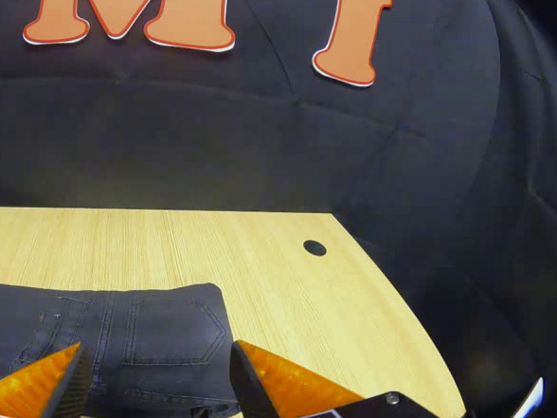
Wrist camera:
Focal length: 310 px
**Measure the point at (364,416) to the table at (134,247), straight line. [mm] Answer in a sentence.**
It comes to 514 mm.

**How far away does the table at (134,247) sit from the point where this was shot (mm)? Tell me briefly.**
Looks like 496 mm.

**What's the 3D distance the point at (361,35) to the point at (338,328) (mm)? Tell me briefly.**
Approximately 607 mm.

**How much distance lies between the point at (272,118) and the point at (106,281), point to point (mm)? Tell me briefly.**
Close to 453 mm.

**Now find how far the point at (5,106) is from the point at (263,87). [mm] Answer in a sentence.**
The distance is about 478 mm.

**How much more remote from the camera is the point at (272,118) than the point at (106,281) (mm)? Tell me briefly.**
176 mm, approximately.

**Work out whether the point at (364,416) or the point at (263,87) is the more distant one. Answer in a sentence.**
The point at (263,87) is the more distant one.

